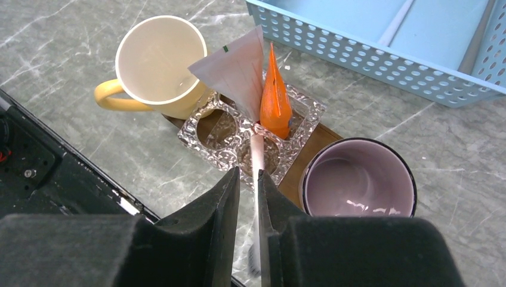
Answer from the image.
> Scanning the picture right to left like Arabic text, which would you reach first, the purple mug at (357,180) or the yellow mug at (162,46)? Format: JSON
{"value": "the purple mug"}
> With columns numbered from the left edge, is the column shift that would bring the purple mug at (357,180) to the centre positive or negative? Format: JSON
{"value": "negative"}
